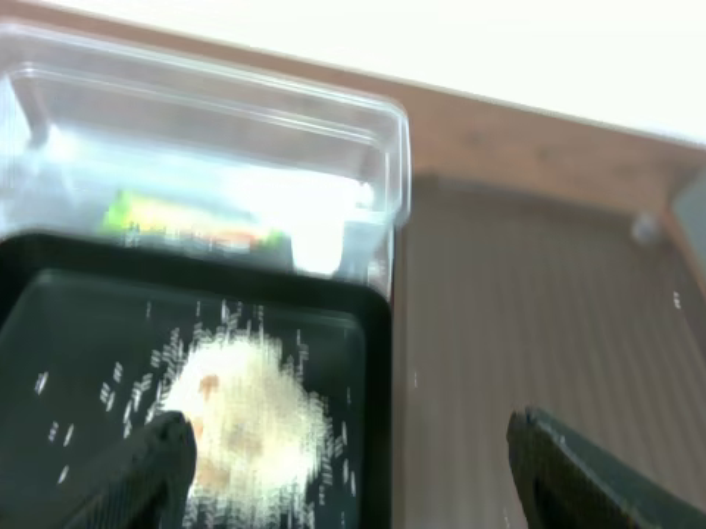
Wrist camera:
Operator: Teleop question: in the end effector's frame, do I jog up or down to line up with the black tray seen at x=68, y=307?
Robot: down
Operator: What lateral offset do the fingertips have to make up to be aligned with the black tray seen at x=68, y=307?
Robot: 19.5 centimeters to the left
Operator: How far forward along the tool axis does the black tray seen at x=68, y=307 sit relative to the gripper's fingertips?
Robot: about 21.3 centimeters
